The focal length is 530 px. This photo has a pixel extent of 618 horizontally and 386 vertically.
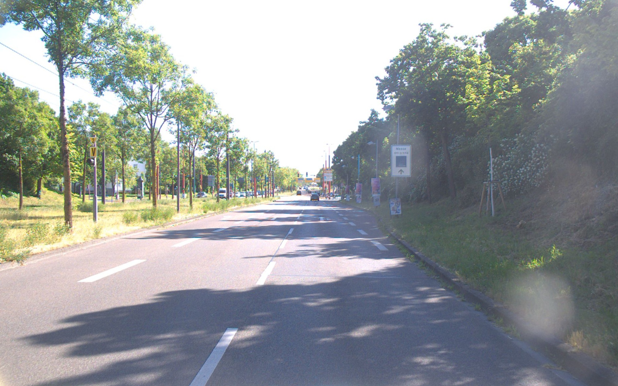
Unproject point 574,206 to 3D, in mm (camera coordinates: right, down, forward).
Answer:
(7158, 333, 14215)

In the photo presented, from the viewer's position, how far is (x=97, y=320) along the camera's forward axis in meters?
6.27

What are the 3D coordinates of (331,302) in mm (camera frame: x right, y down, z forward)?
(326, 1491, 7550)

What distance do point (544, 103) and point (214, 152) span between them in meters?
32.2

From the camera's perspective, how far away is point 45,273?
9.88 meters

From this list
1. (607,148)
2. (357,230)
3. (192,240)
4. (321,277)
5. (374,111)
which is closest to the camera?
(321,277)

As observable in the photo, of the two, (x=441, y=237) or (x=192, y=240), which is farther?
(x=192, y=240)

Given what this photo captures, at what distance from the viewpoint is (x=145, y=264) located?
36.7ft

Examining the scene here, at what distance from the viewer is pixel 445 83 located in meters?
25.5

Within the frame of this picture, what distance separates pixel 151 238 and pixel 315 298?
10.4m

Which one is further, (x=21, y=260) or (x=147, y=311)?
(x=21, y=260)

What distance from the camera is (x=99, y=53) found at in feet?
50.3

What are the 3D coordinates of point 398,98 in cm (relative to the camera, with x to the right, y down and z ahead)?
(473, -475, 2790)

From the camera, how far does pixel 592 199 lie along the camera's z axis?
13948 millimetres

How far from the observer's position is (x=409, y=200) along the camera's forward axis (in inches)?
1877

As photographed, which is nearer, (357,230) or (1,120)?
(357,230)

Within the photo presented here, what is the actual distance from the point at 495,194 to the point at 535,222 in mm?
8483

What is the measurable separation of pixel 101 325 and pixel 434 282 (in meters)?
5.60

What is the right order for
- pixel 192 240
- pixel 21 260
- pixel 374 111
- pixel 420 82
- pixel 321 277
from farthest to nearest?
pixel 374 111 > pixel 420 82 > pixel 192 240 > pixel 21 260 > pixel 321 277

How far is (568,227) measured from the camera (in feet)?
41.0

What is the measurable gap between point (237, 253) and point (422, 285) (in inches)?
226

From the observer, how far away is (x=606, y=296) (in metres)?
6.98

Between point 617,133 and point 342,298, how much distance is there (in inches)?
422
